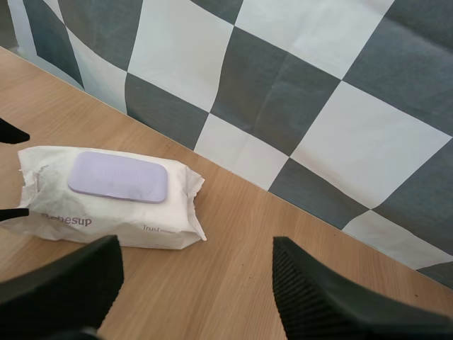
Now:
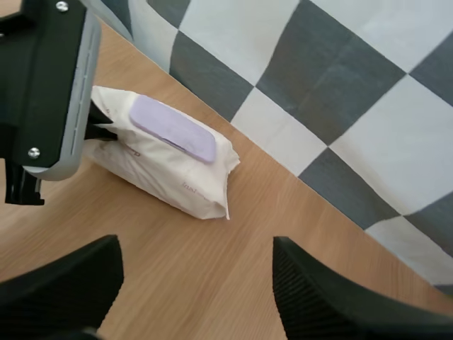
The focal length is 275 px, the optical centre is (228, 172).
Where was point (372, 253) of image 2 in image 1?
[353, 250]
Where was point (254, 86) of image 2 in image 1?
[209, 113]
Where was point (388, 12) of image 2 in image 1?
[312, 30]
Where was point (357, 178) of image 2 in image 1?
[322, 181]
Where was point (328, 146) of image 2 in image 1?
[289, 157]
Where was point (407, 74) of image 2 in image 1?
[341, 80]
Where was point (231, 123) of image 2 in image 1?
[194, 151]
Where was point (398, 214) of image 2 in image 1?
[367, 209]
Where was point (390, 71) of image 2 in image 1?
[326, 80]
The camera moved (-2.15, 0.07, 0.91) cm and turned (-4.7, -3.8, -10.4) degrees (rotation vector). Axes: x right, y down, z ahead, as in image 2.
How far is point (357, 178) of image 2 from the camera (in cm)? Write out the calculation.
In image 1: (322, 181)
Lens distortion: small
Corrected for the turn = (322, 181) rotated by (4.7, 3.8, 10.4) degrees = (341, 177)
Parallax in x = 341 - 357 = -16 px
Pixels from centre = 341 - 228 = 113 px
Depth = (focal length * move right - pixels from centre * move ahead) / parallax = (275 * (-2.15) - 113 * 0.91) / (-16) = (-591.25 - 102.83) / (-16) = -694.08 / (-16) = 43.4 cm
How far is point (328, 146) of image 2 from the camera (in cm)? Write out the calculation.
In image 1: (289, 157)
Lens distortion: small
Corrected for the turn = (289, 157) rotated by (4.7, 3.8, 10.4) degrees = (313, 147)
Parallax in x = 313 - 328 = -15 px
Pixels from centre = 313 - 228 = 85 px
Depth = (focal length * move right - pixels from centre * move ahead) / parallax = (275 * (-2.15) - 85 * 0.91) / (-15) = (-591.25 - 77.35) / (-15) = -668.6 / (-15) = 44.6 cm
